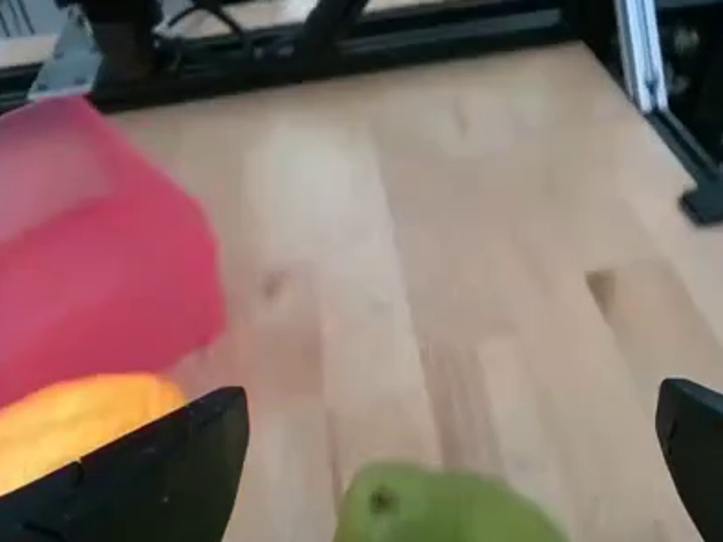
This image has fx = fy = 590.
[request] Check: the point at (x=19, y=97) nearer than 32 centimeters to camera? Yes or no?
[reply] no
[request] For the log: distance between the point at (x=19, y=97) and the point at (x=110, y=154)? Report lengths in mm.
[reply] ~180 millimeters
